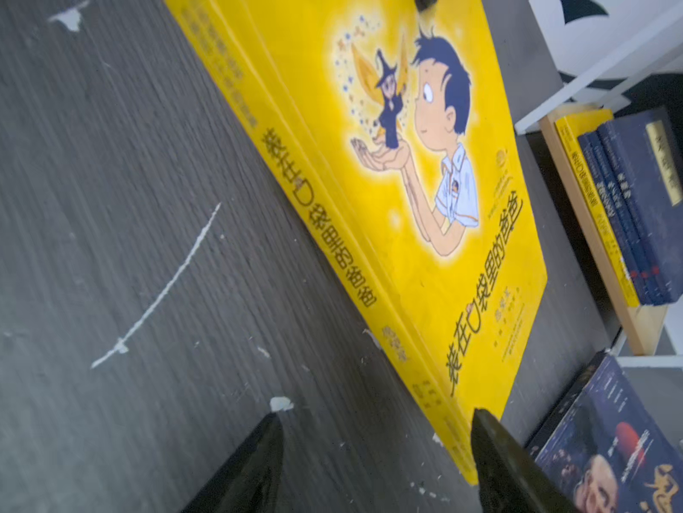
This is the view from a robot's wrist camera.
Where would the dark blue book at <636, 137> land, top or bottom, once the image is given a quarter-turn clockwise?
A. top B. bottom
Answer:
B
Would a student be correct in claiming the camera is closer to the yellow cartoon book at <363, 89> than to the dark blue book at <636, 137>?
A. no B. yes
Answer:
B
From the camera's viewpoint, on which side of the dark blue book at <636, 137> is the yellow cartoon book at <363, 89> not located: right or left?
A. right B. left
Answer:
A
